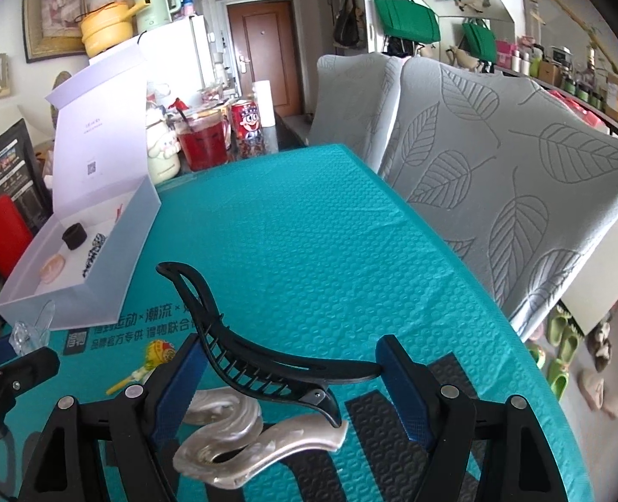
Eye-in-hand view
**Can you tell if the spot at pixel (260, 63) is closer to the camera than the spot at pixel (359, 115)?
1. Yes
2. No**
2

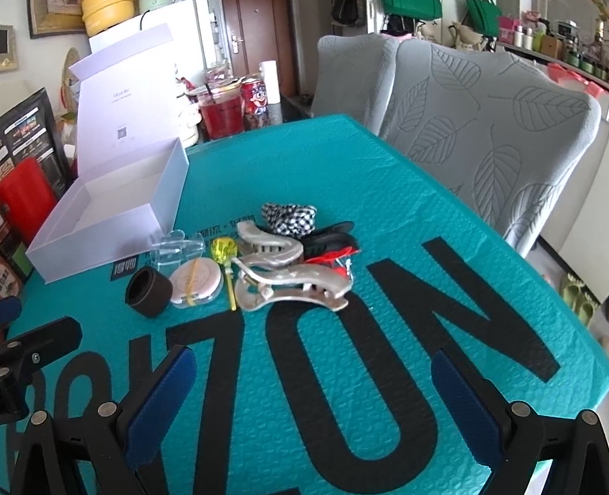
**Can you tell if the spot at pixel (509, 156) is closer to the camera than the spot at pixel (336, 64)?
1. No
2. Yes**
2

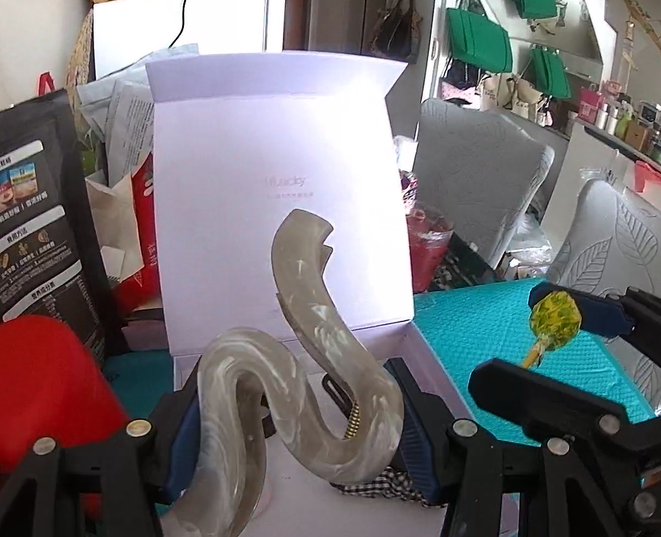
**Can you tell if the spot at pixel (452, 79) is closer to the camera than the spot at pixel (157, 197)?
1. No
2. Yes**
1

